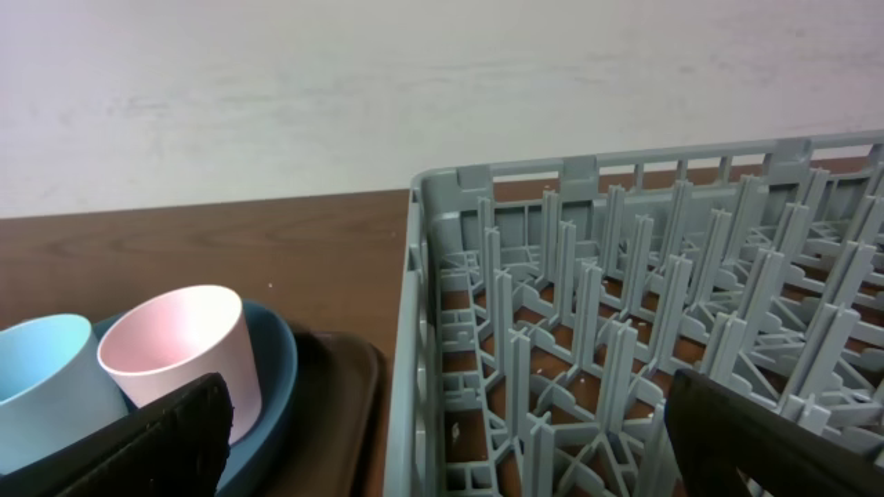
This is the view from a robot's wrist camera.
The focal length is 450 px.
Input: To approach the light-blue cup seen at 60,394 from its side facing toward the gripper, should you come in from the right or left, in the camera's view? Return JSON.
Output: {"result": "right"}
Input: Which sideways direction, left or right, would bring the gripper nearer to the light-blue cup seen at 60,394 as the camera sees it? Return JSON.
Output: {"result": "left"}
